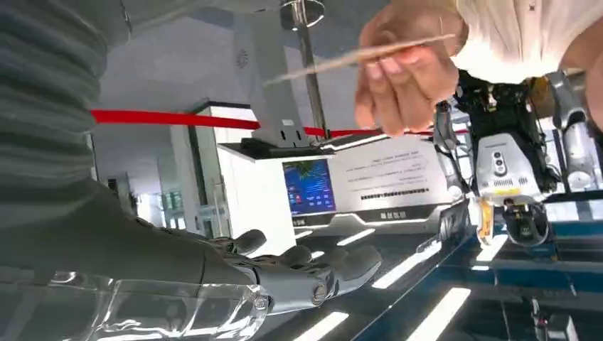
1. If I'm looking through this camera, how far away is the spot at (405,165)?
701.3 centimetres
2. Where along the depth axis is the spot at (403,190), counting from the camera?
710.0 centimetres
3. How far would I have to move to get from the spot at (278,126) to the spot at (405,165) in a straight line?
613.7 centimetres
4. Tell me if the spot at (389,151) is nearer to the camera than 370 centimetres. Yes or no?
no
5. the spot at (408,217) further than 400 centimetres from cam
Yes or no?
yes
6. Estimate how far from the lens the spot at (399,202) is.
715.5 centimetres
